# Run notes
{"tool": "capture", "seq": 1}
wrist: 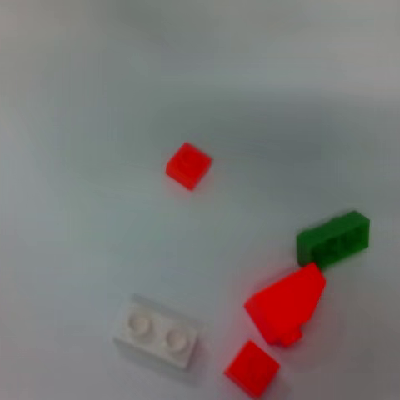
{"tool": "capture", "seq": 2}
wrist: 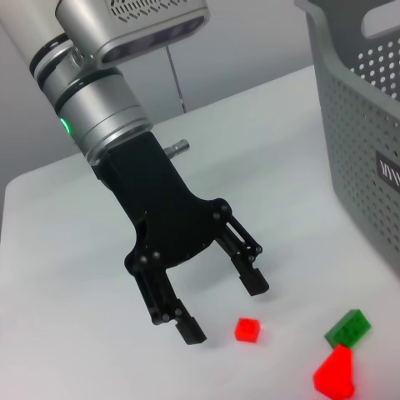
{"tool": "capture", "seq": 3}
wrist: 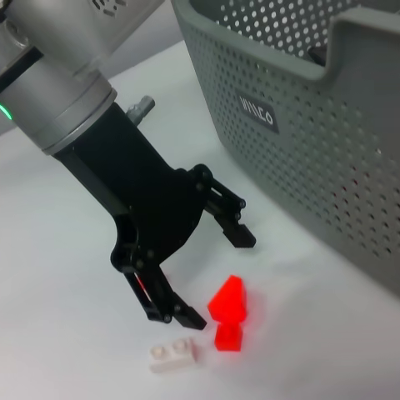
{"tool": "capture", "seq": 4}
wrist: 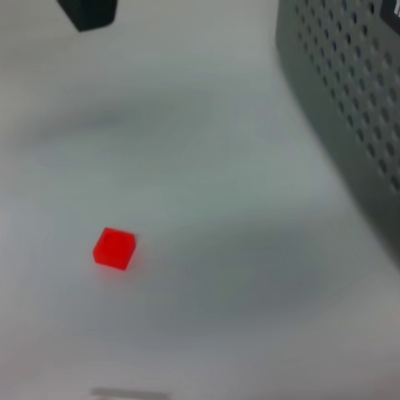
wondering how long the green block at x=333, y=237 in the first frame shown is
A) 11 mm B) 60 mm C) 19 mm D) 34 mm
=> D) 34 mm
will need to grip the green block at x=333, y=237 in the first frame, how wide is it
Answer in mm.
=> 18 mm
